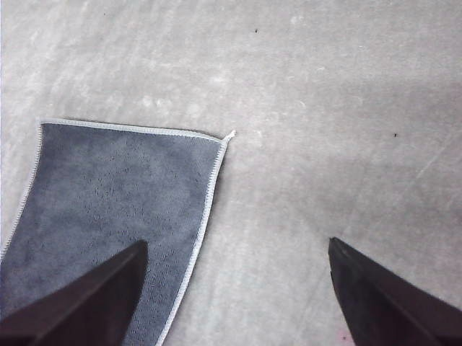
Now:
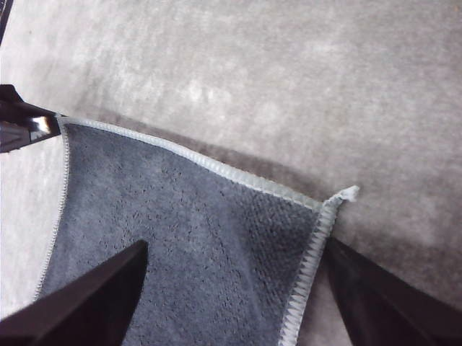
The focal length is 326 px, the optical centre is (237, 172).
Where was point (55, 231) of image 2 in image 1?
[23, 204]
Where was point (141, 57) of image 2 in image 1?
[102, 84]
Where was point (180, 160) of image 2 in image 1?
[142, 135]
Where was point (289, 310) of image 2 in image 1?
[209, 185]
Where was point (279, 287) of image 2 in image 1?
[204, 177]
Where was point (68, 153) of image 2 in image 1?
[40, 145]
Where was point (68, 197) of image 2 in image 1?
[37, 178]
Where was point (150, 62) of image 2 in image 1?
[110, 86]
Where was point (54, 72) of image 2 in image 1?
[2, 96]
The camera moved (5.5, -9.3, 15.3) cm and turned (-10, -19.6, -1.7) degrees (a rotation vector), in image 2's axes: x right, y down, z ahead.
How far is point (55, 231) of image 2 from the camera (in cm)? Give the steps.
In image 1: (23, 204)
Lens distortion: small
With the camera's turn undone = (23, 204) rotated by (10, 19.6, 1.7) degrees = (158, 142)
Parallax in x = 158 - 55 = 103 px
Pixels from centre = 158 - 237 = -79 px
Depth = (focal length × move right - pixels from centre × move ahead) / parallax = (326 × 5.5 - (-79) × 15.3) / 103 = (1793 - (-1208.7)) / 103 = 3001.7 / 103 = 29.1 cm
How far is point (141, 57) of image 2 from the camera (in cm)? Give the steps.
In image 1: (102, 84)
Lens distortion: small
With the camera's turn undone = (102, 84) rotated by (10, 19.6, 1.7) degrees = (220, 26)
Parallax in x = 220 - 141 = 79 px
Pixels from centre = 220 - 237 = -17 px
Depth = (focal length × move right - pixels from centre × move ahead) / parallax = (326 × 5.5 - (-17) × 15.3) / 79 = (1793 - (-260.1)) / 79 = 2053.1 / 79 = 26.0 cm
